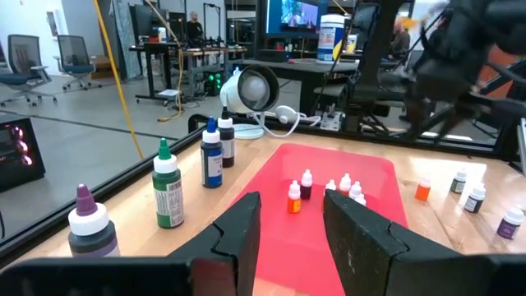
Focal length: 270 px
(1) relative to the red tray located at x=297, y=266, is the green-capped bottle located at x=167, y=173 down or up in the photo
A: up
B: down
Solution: A
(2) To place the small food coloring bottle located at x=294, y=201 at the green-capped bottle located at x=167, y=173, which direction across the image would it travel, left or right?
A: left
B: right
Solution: A
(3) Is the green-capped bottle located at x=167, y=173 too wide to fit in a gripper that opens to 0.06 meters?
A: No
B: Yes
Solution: A
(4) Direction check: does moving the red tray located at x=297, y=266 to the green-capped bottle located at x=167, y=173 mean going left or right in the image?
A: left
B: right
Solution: A
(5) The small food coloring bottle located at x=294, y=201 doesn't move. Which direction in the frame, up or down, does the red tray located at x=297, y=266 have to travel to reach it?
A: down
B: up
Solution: B
